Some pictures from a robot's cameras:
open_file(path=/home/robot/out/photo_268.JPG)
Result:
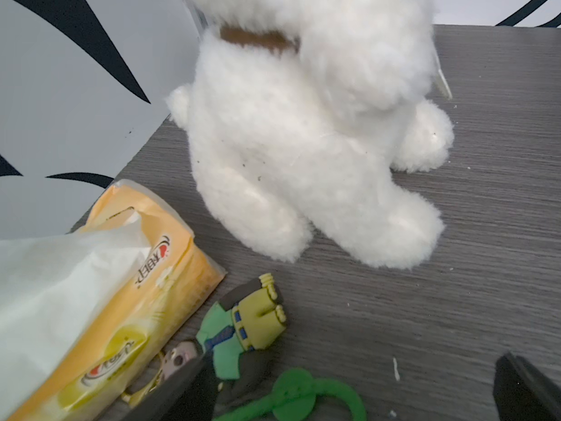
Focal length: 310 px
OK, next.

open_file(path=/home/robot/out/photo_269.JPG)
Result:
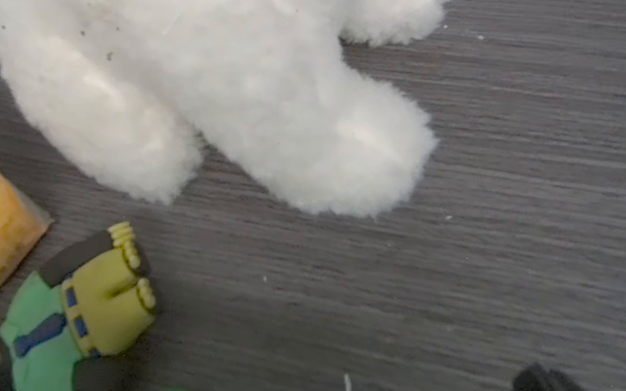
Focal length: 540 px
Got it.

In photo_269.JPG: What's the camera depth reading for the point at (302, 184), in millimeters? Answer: 167 millimetres.
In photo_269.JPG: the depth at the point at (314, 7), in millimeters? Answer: 140 millimetres.
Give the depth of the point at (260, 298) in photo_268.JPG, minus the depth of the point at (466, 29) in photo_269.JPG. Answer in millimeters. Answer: -72 millimetres.
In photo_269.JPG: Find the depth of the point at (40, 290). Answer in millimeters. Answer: 158 millimetres.
